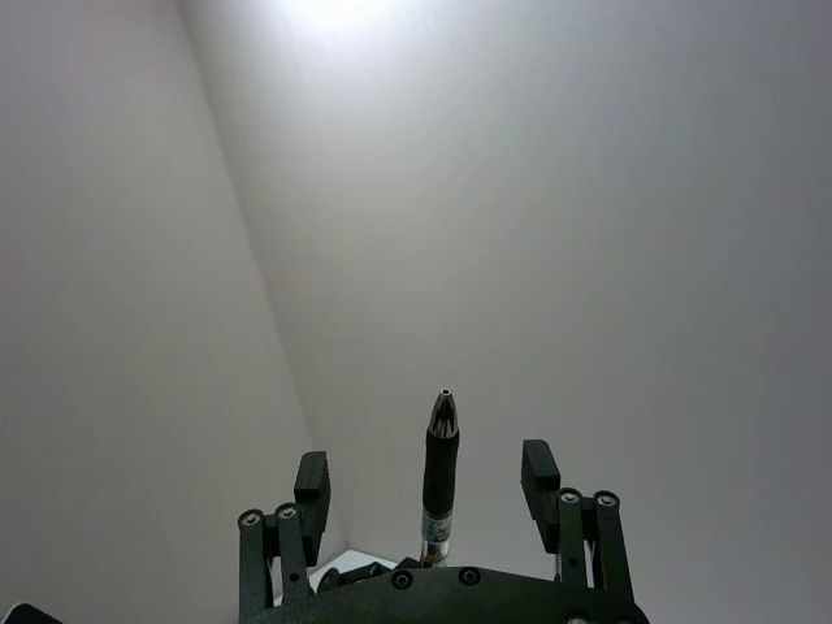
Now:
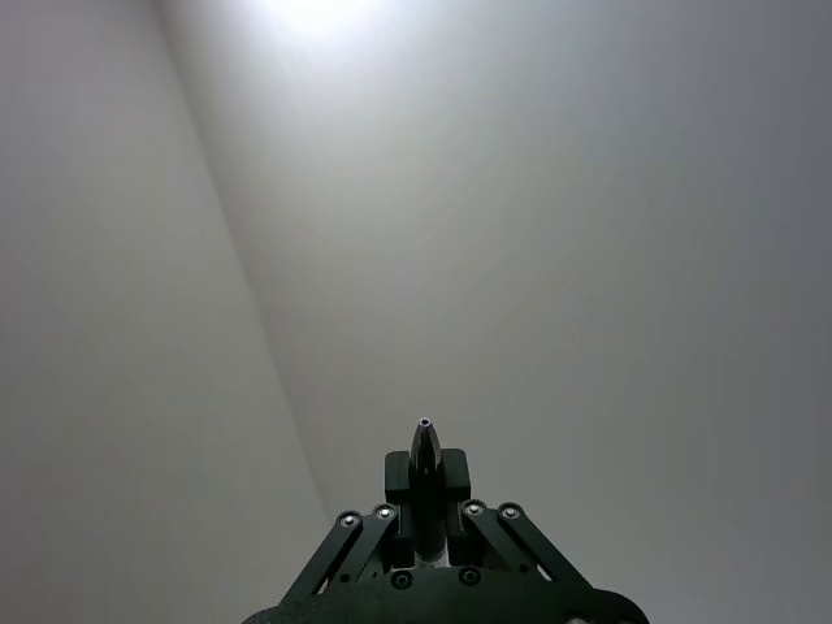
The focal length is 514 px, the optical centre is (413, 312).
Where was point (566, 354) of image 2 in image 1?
[567, 342]
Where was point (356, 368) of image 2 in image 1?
[363, 351]
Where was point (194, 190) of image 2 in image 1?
[210, 172]
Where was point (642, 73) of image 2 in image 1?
[652, 71]
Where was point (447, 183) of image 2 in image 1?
[458, 173]
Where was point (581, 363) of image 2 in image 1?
[582, 352]
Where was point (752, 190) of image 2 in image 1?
[752, 188]
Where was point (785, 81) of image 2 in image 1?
[789, 83]
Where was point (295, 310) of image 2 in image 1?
[305, 292]
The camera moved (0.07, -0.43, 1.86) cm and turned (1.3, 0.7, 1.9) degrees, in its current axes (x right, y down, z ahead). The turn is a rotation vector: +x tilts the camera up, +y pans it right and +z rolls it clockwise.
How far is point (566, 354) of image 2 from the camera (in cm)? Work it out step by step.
In image 1: (567, 342)
Lens distortion: small
Corrected for the turn = (567, 342) rotated by (-1.3, -0.7, -1.9) degrees = (562, 349)
Disparity in y = 349 - 354 = -5 px, too small to triangulate
Estimated depth ≈ 55.6 cm
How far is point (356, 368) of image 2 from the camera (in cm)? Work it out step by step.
In image 1: (363, 351)
Lens distortion: small
Corrected for the turn = (363, 351) rotated by (-1.3, -0.7, -1.9) degrees = (358, 365)
Disparity in y = 365 - 368 = -3 px, too small to triangulate
Estimated depth ≈ 79.7 cm
